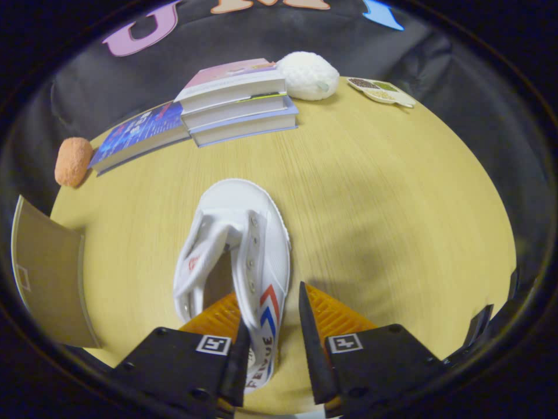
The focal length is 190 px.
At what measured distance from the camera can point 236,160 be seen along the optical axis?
0.819 feet

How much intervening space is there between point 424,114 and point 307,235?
48.3 centimetres

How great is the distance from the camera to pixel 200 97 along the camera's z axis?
0.21 meters

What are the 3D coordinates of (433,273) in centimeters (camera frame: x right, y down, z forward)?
(17.7, 8.2, 15.3)

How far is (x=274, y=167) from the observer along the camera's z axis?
23.8 cm

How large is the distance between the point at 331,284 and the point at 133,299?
0.23 metres

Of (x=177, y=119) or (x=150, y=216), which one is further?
(x=177, y=119)

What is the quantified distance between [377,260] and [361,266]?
0.065 ft

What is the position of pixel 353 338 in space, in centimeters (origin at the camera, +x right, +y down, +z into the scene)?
(3.4, 6.6, 6.2)

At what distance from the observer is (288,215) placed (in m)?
0.20

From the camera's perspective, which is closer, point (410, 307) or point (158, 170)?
point (410, 307)

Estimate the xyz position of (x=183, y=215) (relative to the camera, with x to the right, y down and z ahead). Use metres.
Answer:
(-0.115, 0.007, 0.209)

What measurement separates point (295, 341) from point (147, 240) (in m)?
0.21

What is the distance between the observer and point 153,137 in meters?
0.26

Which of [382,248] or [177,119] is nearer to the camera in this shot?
[382,248]

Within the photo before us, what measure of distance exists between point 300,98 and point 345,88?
16.9 cm

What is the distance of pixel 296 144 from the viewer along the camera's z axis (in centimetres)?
26.0

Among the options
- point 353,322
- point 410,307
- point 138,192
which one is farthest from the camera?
point 138,192

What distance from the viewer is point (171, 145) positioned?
28.6 cm

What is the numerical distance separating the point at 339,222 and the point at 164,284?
0.20 m

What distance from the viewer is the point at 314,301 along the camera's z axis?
113 millimetres

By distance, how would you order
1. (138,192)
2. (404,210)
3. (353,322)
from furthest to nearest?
(138,192) → (404,210) → (353,322)

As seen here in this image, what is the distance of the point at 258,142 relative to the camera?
266 millimetres
